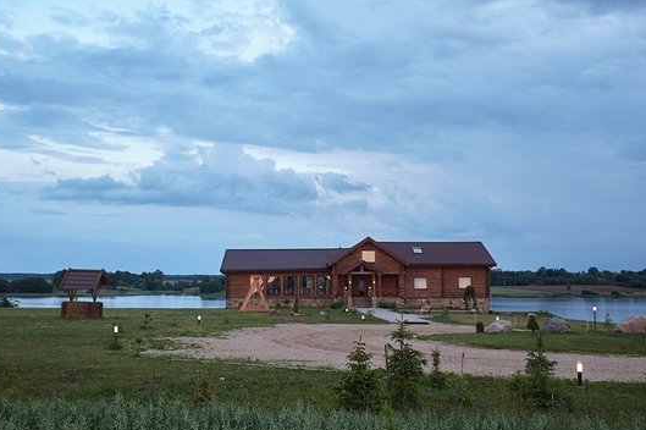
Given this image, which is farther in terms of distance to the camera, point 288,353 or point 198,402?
point 288,353

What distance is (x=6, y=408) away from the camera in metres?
9.96

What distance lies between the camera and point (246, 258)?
204ft

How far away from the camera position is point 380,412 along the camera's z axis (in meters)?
11.8

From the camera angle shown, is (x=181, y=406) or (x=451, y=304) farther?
(x=451, y=304)

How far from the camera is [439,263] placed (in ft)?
200

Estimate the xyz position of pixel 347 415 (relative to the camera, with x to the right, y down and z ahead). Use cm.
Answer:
(33, 273, 1003)

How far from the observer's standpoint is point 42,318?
3807 cm

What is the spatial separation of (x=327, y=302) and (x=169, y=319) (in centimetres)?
2172

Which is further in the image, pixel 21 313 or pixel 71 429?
pixel 21 313

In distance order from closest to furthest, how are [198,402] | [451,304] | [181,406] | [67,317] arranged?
[181,406], [198,402], [67,317], [451,304]

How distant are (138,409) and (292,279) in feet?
167

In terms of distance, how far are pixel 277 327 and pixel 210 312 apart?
48.7ft

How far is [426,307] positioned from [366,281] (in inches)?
360

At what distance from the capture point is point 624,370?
64.9 feet

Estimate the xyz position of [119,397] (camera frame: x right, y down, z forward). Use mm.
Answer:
(-2848, 2553, 10359)

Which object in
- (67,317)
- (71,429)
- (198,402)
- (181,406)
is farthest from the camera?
(67,317)

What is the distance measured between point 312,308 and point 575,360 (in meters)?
35.4

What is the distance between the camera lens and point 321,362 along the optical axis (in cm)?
2056

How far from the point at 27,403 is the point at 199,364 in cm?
863

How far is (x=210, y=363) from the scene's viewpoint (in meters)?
19.4

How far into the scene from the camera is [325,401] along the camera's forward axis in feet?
45.8

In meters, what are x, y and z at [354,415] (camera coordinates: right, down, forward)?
(0.43, 2.75, 10.11)
